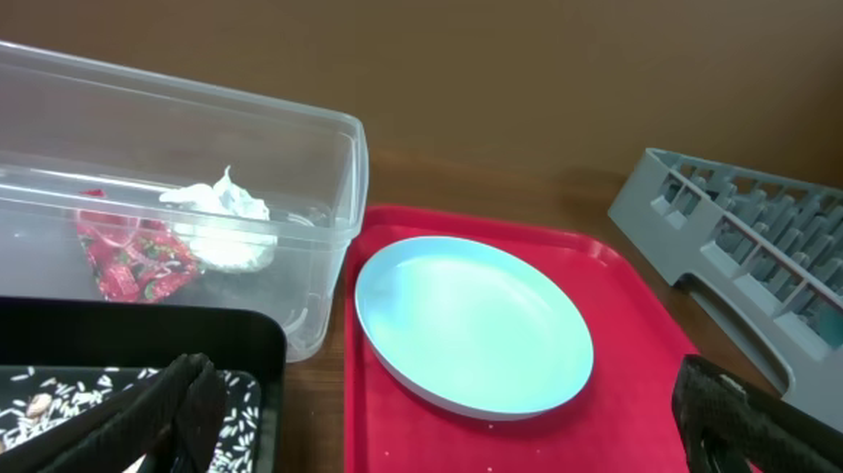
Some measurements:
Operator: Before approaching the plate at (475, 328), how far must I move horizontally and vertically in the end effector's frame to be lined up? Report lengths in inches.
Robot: Right by 0.8 in, down by 6.7 in
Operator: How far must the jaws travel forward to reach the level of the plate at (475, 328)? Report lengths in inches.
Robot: 8.7 in
